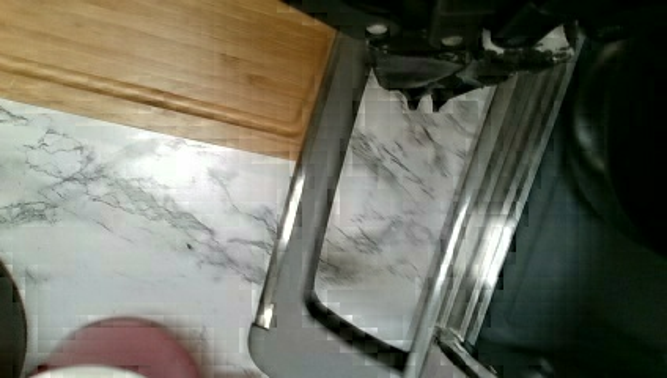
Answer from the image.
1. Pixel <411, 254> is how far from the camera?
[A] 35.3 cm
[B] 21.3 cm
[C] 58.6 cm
A
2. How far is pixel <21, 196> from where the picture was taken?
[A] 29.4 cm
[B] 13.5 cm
A
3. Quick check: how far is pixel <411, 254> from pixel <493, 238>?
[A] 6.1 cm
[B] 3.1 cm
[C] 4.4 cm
A
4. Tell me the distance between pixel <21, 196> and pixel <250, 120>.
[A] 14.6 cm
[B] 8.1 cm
A
